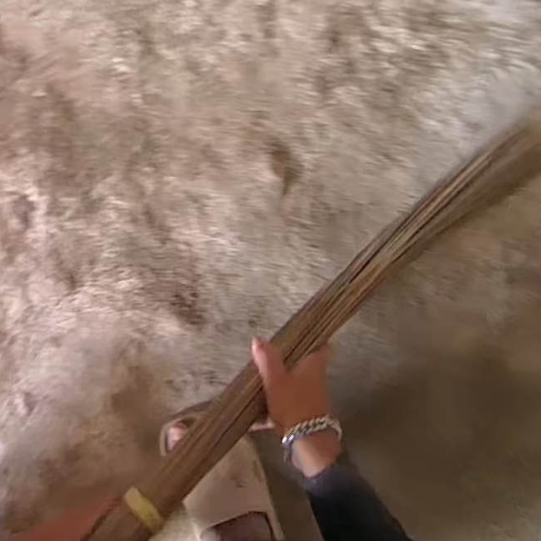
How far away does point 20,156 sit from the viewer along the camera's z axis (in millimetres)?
526

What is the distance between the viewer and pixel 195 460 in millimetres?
444

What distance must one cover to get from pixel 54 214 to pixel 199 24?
0.277 meters

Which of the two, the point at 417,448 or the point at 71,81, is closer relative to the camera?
the point at 71,81

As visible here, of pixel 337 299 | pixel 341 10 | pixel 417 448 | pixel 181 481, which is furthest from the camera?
pixel 417 448

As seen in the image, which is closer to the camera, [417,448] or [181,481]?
[181,481]

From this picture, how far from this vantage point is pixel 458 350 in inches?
25.01

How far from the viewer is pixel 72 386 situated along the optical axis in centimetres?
55.7

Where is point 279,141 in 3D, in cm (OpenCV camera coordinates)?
(1.1, -15.4, 56.6)

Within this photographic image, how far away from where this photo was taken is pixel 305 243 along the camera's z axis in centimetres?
57.4

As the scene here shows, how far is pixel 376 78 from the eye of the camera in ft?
1.884

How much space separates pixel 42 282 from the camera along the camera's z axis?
1.775 feet

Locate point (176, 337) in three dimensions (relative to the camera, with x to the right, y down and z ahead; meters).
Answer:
(-0.115, 0.082, 0.569)

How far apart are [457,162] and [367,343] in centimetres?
24.6

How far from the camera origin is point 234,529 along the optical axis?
54.6 centimetres

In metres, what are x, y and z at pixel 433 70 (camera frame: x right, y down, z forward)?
(0.201, -0.247, 0.591)

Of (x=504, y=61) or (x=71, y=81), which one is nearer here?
(x=71, y=81)

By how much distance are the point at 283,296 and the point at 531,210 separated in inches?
13.06

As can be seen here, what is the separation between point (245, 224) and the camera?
56.0 centimetres

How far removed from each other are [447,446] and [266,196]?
41.3 cm

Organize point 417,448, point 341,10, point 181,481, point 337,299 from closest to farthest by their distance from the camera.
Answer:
point 181,481
point 337,299
point 341,10
point 417,448

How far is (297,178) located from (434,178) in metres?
0.164

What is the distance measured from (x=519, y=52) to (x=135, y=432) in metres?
0.661
